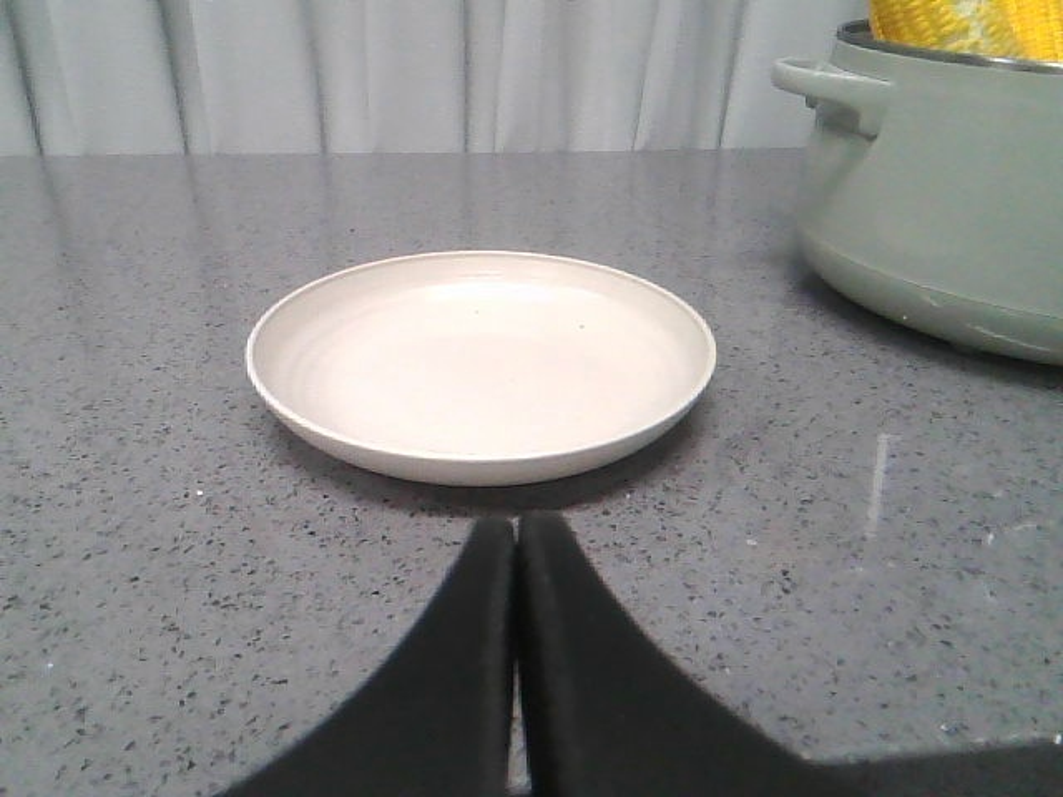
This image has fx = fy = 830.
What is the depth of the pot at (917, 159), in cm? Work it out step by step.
Real size ≈ 12.4 cm
Endpoints: (917, 48), (917, 327)
Size in the image = 327 − 48 = 279 px
Distance = focal length × real size ÷ size in the image = 830 × 12.4 ÷ 279 = 36.9 cm
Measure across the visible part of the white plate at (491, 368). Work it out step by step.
Real size ≈ 18.0 cm
Endpoints: (246, 358), (709, 377)
Size in the image = √((709 − 246)² + (377 − 358)²) = 463 px
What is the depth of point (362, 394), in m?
0.345
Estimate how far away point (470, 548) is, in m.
0.105
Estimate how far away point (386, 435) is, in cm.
31.8
